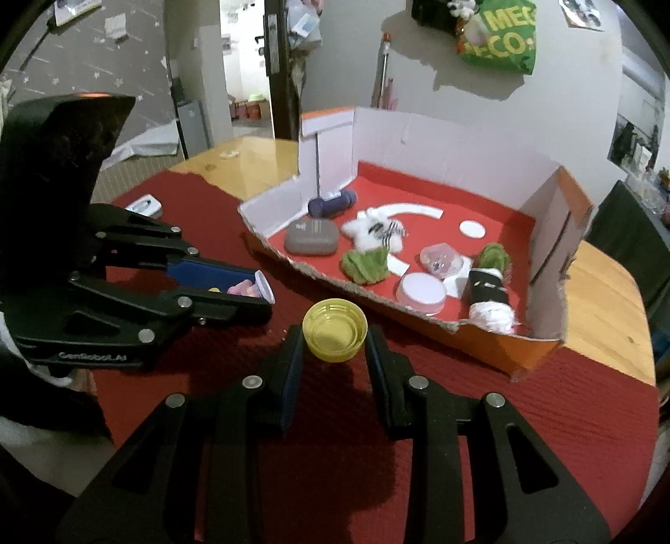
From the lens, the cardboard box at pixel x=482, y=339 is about 13 cm away.
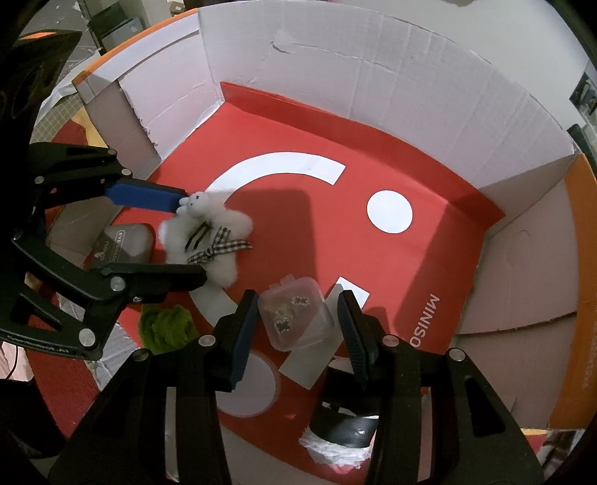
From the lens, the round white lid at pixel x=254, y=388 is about 10 cm away.
